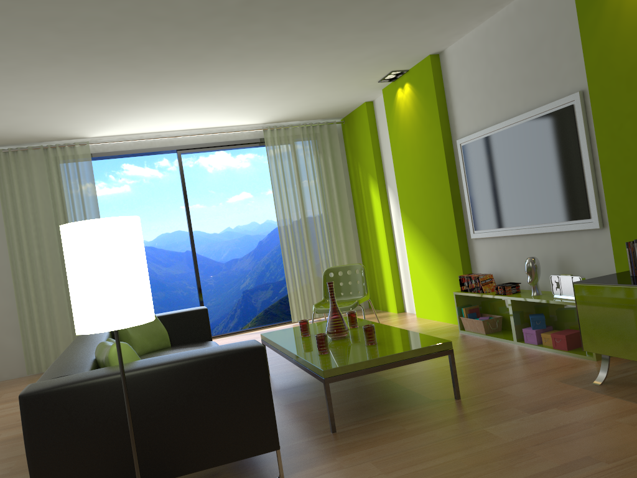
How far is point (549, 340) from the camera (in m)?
4.053
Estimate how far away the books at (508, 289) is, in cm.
453.9
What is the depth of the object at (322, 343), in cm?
344.2
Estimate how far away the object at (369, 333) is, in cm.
350.1
